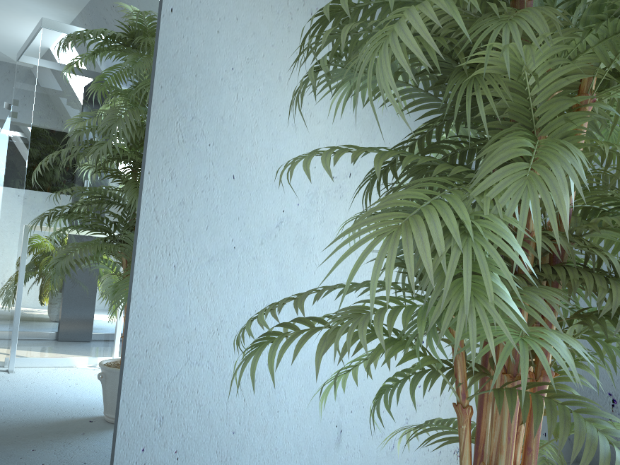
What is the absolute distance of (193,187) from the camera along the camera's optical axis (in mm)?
1917

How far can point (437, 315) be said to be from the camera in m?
0.76

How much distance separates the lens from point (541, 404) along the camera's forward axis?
0.97 meters

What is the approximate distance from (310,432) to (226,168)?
37.7 inches

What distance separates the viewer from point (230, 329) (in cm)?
200

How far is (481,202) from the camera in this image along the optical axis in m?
0.85

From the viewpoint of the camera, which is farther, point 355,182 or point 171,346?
point 355,182

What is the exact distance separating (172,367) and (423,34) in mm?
1412

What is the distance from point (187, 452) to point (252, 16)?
1.39 metres

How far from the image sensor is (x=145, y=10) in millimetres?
1839

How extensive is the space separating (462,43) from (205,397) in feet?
4.50

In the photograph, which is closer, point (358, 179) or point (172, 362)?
point (172, 362)

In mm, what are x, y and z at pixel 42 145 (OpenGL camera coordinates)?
(-727, 236, -1692)

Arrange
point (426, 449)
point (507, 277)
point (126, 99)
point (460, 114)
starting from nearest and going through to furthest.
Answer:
point (507, 277) < point (460, 114) < point (126, 99) < point (426, 449)

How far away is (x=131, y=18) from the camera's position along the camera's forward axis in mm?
1816

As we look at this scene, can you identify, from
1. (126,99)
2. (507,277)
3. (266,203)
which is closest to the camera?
(507,277)

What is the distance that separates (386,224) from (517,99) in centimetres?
37

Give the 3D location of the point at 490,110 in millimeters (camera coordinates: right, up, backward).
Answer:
(295, 200, -1035)

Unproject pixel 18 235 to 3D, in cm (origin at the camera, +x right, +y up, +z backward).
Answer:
(-78, -1, -166)

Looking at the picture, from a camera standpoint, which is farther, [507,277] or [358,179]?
[358,179]

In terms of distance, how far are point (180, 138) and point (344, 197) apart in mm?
637

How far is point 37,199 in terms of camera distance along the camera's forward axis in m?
1.69

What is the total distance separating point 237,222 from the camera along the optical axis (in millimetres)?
2002
